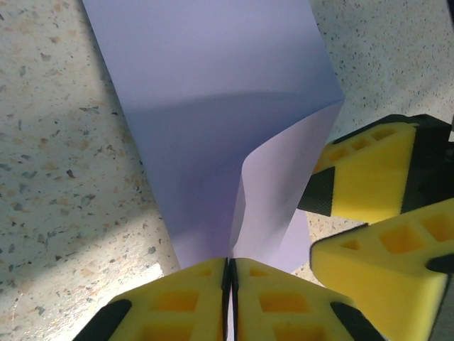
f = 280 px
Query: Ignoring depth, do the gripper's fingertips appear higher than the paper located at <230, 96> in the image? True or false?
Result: False
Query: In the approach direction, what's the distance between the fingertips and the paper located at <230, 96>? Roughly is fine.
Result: About 8 cm
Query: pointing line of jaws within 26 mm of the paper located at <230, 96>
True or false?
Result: False
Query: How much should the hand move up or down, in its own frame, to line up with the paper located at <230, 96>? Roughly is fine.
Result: Up 4 cm
